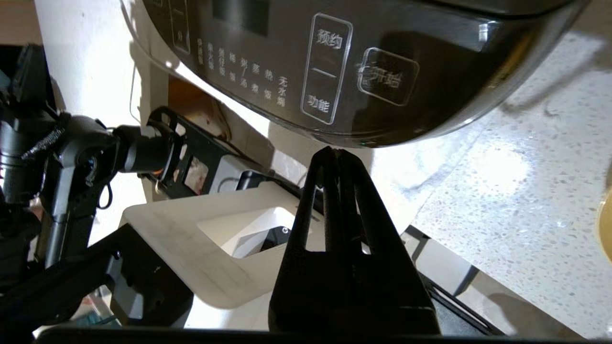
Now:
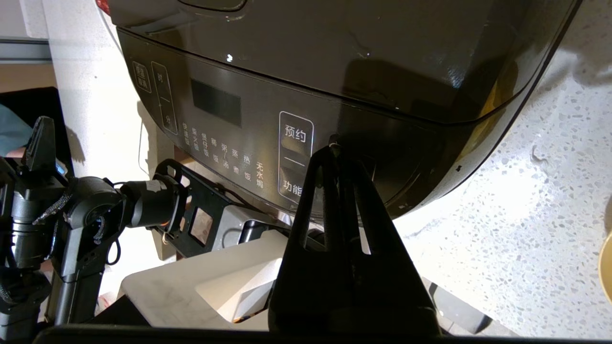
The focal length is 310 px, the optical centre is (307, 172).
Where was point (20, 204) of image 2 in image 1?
[8, 136]
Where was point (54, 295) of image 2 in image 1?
[44, 234]
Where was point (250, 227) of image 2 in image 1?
[248, 177]
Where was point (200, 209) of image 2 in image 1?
[195, 158]
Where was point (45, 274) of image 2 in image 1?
[34, 212]
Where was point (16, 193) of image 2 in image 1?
[4, 123]
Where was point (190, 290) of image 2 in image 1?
[191, 226]
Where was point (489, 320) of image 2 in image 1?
[478, 271]
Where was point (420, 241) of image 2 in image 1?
[421, 195]
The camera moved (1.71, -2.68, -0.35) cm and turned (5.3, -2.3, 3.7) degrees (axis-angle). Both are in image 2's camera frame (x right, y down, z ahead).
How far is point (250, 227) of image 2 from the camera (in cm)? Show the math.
In image 1: (248, 177)
Lens distortion: small
Corrected for the turn = (248, 177) rotated by (-5.3, 2.3, -3.7) degrees = (262, 209)
Shift in y = 209 - 227 = -18 px
Pixels from centre = 209 - 172 = 37 px
Depth = (focal length × move down - pixels from centre × move ahead) / shift = (310 × (-2.68) - 37 × (-0.35)) / (-18) = (-830.8 - (-12.95)) / (-18) = -817.85 / (-18) = 45.4 cm
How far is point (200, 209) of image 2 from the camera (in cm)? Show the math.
In image 1: (195, 158)
Lens distortion: small
Corrected for the turn = (195, 158) rotated by (-5.3, 2.3, -3.7) degrees = (209, 193)
Shift in y = 193 - 209 = -16 px
Pixels from centre = 193 - 172 = 21 px
Depth = (focal length × move down - pixels from centre × move ahead) / shift = (310 × (-2.68) - 21 × (-0.35)) / (-16) = (-830.8 - (-7.35)) / (-16) = -823.45 / (-16) = 51.5 cm
